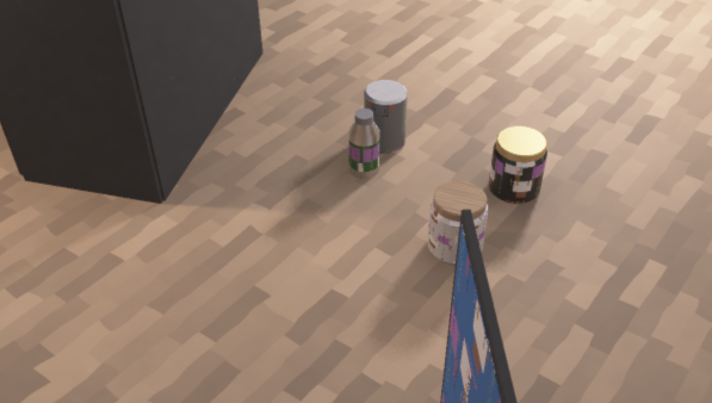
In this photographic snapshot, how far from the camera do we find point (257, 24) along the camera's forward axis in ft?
5.217

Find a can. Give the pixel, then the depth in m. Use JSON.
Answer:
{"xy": [388, 112], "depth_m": 1.331}

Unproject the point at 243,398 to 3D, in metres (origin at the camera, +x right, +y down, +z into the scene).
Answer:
(-0.143, 0.252, 1.009)

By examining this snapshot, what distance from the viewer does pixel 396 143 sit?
4.527ft

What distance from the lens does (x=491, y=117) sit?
147.5 cm

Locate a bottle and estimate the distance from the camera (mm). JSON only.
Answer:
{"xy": [364, 146], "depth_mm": 1296}

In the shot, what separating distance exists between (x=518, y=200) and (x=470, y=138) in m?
0.193

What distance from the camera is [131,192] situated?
1296mm

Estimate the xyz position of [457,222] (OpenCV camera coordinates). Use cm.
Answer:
(14.5, 3.0, 113.1)

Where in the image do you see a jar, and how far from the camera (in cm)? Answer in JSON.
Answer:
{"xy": [450, 217], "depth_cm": 112.8}

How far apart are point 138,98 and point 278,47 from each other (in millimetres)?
550

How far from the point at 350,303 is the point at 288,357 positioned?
4.94 inches

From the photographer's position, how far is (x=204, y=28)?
53.10 inches

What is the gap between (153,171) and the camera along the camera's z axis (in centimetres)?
125.2

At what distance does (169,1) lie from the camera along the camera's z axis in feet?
3.977

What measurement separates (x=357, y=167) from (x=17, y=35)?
54.3cm

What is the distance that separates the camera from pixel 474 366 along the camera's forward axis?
61.1 centimetres
